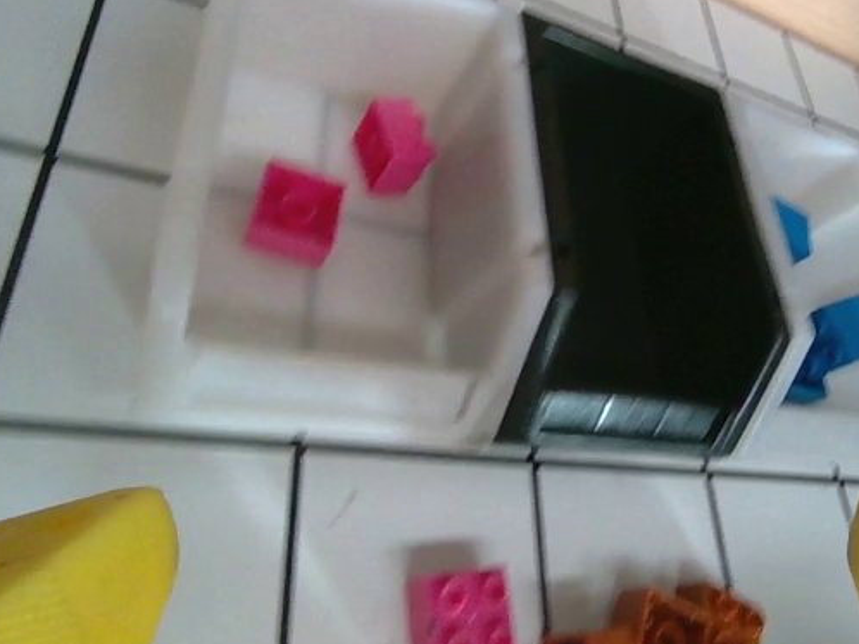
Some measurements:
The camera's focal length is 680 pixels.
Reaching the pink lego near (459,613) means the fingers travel two centimetres to the left, thirteen centimetres down and eight centimetres forward.
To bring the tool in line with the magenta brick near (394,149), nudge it left.
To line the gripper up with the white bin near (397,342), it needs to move five centimetres to the left.
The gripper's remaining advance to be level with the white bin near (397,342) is seventeen centimetres.
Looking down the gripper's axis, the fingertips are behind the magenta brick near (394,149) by twenty-one centimetres.
